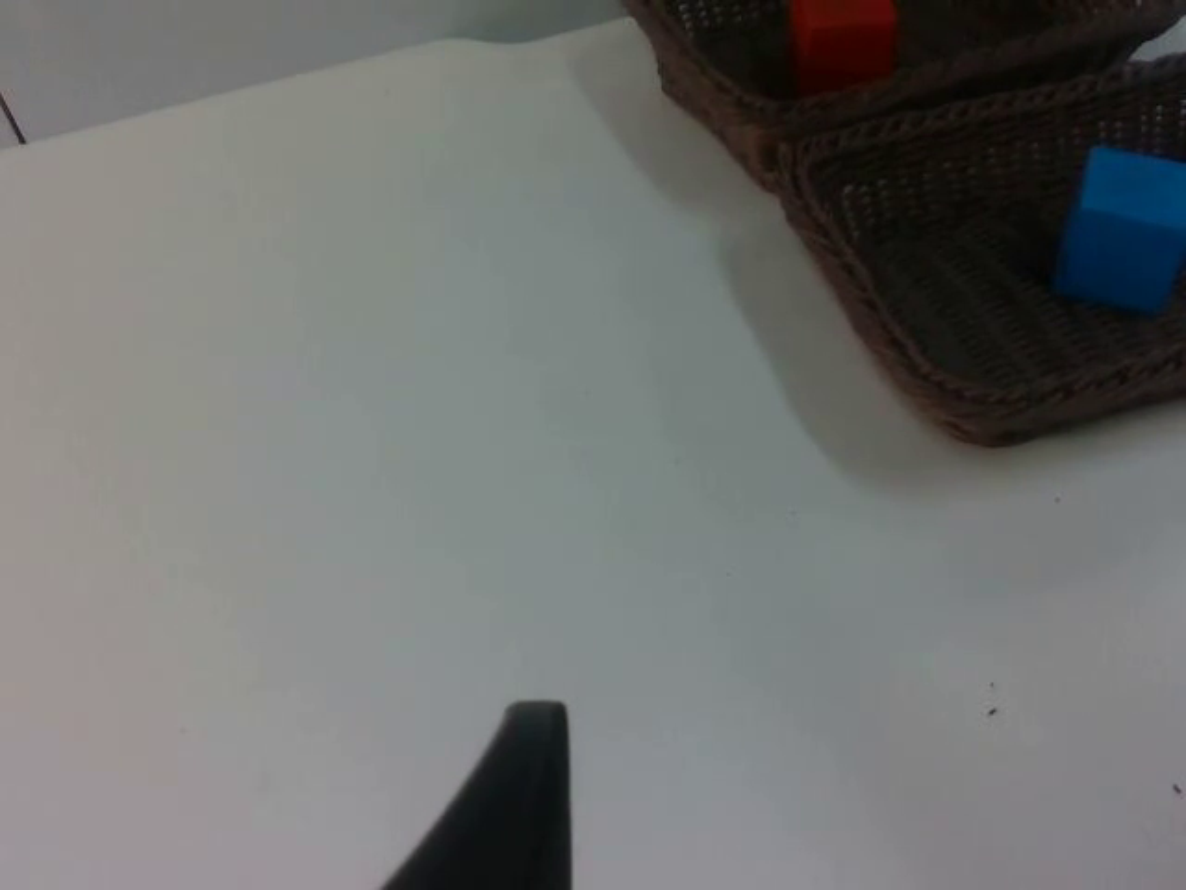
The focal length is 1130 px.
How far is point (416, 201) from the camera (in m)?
0.644
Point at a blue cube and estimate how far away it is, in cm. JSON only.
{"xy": [1122, 251], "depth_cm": 51.4}
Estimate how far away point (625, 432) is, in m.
0.525
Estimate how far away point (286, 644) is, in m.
0.462
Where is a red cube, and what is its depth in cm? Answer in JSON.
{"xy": [845, 38], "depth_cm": 60.9}
